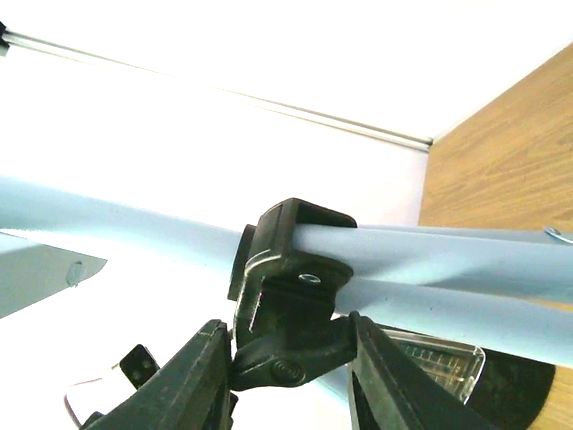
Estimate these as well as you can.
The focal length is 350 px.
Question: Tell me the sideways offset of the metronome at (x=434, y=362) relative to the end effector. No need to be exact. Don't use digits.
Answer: One hundred fifty millimetres right.

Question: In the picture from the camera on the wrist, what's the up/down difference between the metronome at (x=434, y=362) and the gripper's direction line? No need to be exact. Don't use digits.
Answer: Two hundred nineteen millimetres down.

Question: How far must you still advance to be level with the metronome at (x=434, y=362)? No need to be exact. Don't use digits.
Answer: One hundred eighty-two millimetres.

